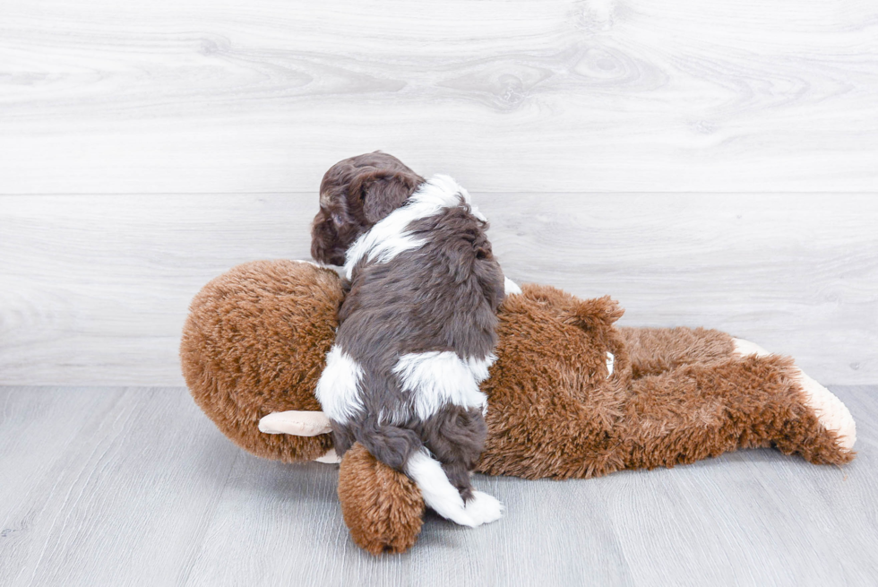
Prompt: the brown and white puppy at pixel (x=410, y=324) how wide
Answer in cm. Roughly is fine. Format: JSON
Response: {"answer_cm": 11}

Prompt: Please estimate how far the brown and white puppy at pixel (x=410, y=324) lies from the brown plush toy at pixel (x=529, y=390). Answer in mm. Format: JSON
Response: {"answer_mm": 120}

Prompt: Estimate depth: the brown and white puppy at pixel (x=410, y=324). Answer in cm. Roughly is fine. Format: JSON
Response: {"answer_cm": 58}

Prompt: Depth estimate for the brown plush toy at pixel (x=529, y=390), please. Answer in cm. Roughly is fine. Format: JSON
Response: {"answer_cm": 64}

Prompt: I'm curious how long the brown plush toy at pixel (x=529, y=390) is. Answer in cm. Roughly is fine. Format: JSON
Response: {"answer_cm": 51}

